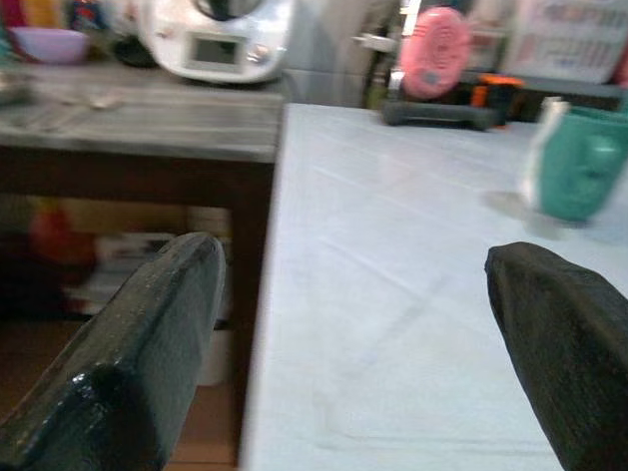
What is the distance between the spot at pixel (151, 323) and the spot at pixel (418, 57), measured point to point? Use mm.
768 mm.
Give me the difference in range between the spot at pixel (376, 57) and the spot at pixel (418, 57), the first being farther. Use mm.
185 mm.
Is the spot at pixel (505, 256) more than 130 mm from where the picture was taken?
No.
Is the camera closer to the spot at pixel (151, 323) than to the spot at pixel (403, 352)?
Yes.
